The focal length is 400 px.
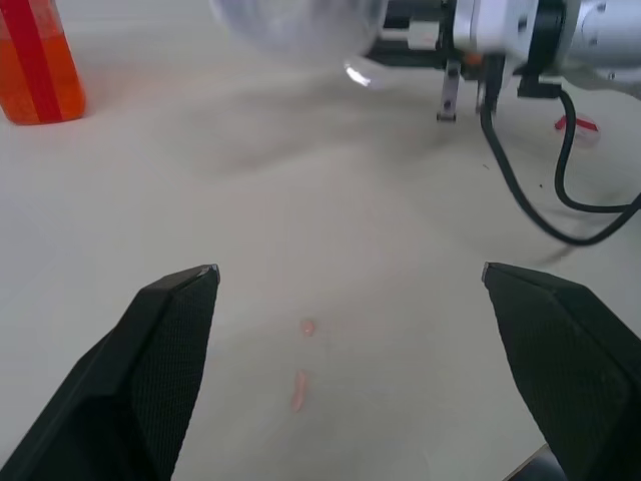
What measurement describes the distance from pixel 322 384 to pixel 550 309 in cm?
12.0

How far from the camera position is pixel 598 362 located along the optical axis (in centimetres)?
6.2

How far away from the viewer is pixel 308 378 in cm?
17.5

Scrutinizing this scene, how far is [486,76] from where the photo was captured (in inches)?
9.13

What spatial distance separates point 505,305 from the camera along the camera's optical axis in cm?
9.2

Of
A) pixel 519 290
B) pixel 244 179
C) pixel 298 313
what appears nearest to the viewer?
pixel 519 290

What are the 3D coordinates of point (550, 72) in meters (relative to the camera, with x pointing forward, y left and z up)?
(0.234, -0.137, 0.101)

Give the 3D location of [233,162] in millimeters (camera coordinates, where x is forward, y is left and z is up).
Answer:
(247, 55, 49)

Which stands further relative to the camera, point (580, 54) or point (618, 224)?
point (618, 224)

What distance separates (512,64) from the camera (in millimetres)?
228

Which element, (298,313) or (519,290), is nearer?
(519,290)

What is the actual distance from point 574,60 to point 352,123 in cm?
14.3

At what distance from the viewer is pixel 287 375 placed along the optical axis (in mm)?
173

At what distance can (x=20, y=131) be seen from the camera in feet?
0.742

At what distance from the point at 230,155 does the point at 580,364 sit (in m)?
0.223

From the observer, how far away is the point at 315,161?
0.868 feet

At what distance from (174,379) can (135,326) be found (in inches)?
0.50

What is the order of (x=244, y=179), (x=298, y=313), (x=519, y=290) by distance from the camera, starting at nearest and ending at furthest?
(x=519, y=290)
(x=298, y=313)
(x=244, y=179)

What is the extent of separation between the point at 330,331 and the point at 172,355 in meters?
0.128

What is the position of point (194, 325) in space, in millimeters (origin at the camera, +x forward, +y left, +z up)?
(84, 27, -18)

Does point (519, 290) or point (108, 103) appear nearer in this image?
point (519, 290)

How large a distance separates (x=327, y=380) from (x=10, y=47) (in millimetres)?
235

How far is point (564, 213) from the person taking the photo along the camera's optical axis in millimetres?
281
